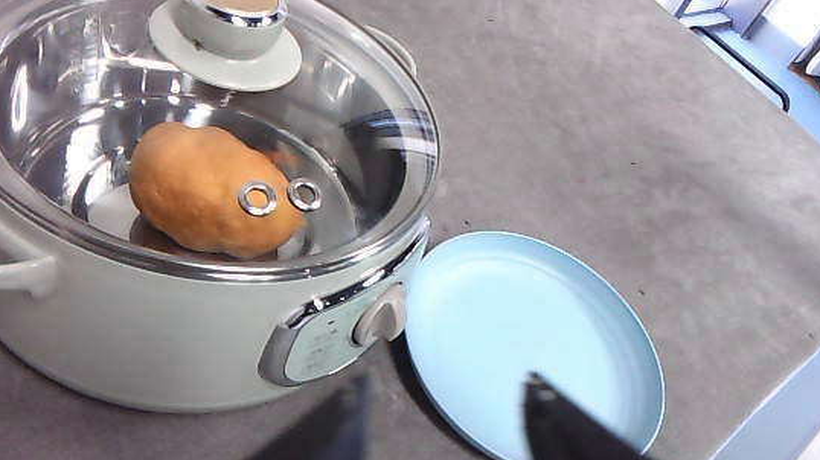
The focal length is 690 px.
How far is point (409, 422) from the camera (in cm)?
42.7
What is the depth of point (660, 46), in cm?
94.3
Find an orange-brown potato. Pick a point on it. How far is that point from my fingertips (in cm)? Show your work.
Where the fingertips would meet: at (446, 396), depth ~ 13.3 cm
Orange-brown potato: at (211, 189), depth ~ 35.1 cm
Ahead = object depth - fingertip depth = 35.1 - 13.3 = 21.8 cm
Right of the fingertips ~ -11.9 cm
Down from the fingertips ~ -6.1 cm
Total distance = sqrt(ahead**2 + right**2 + down**2) = sqrt(21.8**2 + (-11.9)**2 + (-6.1)**2) = 25.6 cm
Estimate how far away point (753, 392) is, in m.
0.57
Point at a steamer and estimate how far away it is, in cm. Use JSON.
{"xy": [145, 325], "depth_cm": 30.4}
